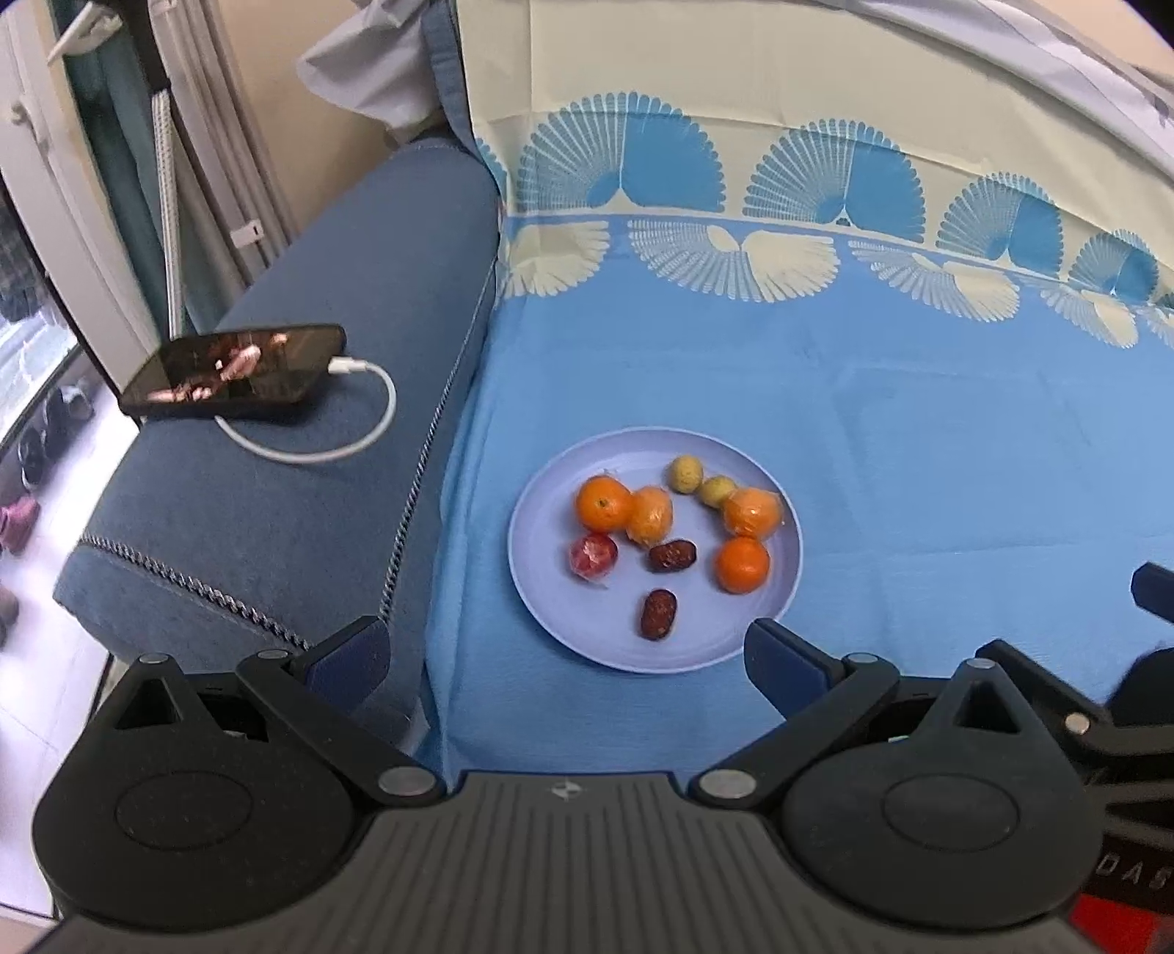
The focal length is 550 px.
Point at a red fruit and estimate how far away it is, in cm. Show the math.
Pixel: (593, 555)
Opposite edges: (572, 569), (615, 543)
Size in pixels = sqrt((615 - 572)^2 + (569 - 543)^2) = 50 px
True size ≈ 3.4 cm
Distance from the camera = focal length * true size / size in pixels = 550 * 3.4 / 50 = 37.4 cm
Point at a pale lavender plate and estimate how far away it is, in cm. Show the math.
Pixel: (593, 621)
Opposite edges: (508, 550), (801, 550)
Size in pixels = 801 - 508 = 293 px
True size ≈ 20.2 cm
Distance from the camera = focal length * true size / size in pixels = 550 * 20.2 / 293 = 37.9 cm
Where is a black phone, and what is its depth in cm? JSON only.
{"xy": [254, 372], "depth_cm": 28.7}
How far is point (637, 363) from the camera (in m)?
0.526
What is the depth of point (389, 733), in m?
0.285
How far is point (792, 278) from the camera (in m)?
0.595
